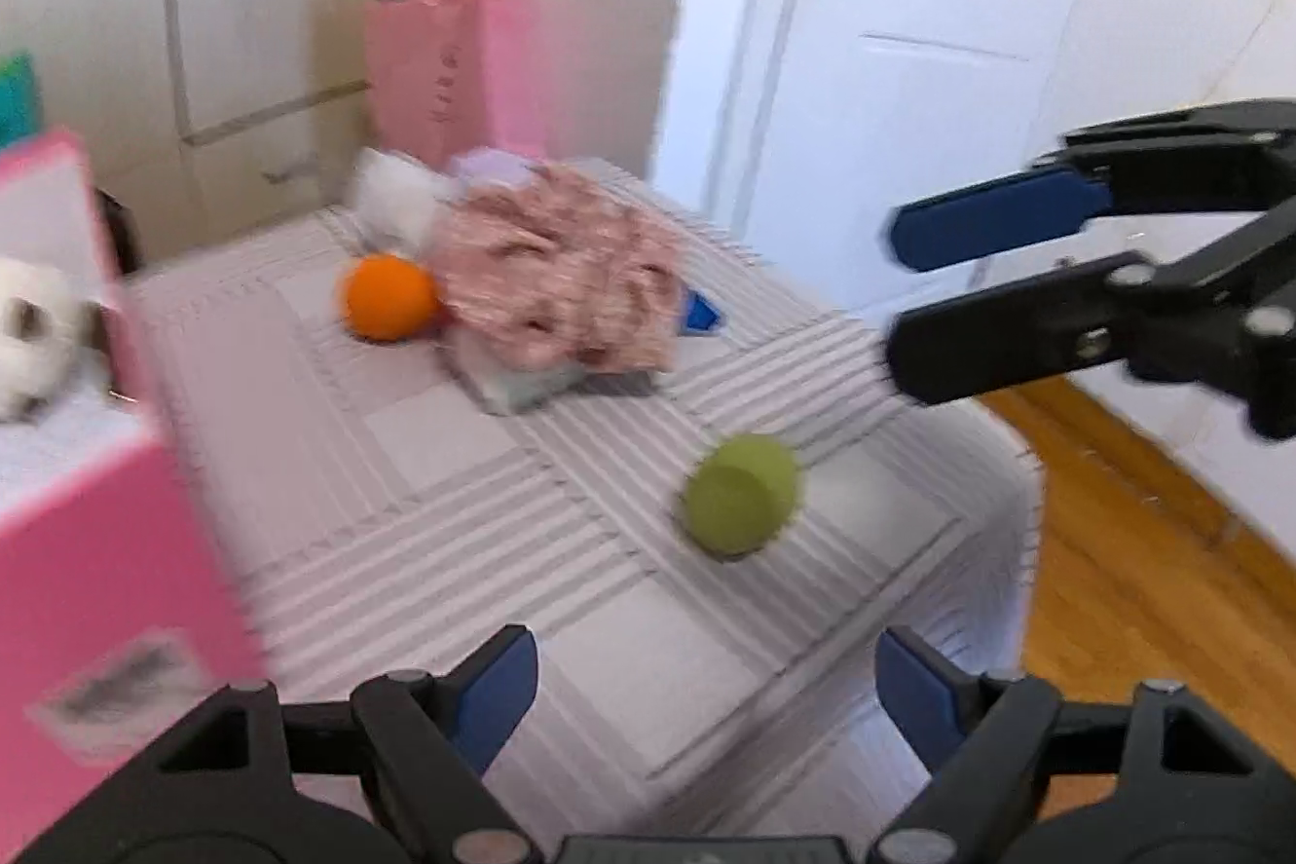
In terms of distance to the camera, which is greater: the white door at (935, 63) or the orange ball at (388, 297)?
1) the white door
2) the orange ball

1) the white door

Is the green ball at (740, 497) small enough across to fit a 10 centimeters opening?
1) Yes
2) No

1) Yes

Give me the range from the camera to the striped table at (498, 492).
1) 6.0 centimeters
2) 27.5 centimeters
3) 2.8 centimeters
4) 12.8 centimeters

2) 27.5 centimeters

